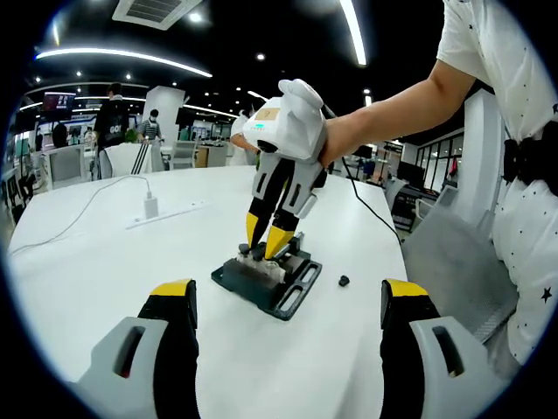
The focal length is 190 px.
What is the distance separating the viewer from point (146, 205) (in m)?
0.37

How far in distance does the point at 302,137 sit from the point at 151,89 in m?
6.80

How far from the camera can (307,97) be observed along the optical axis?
0.450 ft

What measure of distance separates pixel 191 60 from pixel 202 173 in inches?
168.23

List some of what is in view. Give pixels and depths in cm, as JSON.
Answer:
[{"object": "stopper", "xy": [345, 280], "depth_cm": 28.5}]

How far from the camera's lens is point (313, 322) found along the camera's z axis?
208 millimetres

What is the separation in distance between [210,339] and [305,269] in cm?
20.1

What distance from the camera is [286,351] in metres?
0.16

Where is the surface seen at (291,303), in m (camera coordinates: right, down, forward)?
(0.017, 0.132, 0.237)

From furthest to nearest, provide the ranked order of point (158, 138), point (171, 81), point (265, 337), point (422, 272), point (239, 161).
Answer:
point (171, 81) > point (158, 138) > point (239, 161) > point (422, 272) > point (265, 337)

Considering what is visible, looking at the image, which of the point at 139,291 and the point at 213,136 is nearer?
the point at 139,291

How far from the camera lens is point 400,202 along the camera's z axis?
2.56 meters

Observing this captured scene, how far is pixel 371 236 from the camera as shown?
506 mm

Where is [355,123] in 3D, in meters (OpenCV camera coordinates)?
(0.094, -0.106, 0.198)

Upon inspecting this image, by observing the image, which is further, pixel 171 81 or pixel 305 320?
pixel 171 81

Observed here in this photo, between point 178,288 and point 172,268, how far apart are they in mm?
213

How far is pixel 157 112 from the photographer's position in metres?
3.26

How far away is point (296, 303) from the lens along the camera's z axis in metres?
0.23
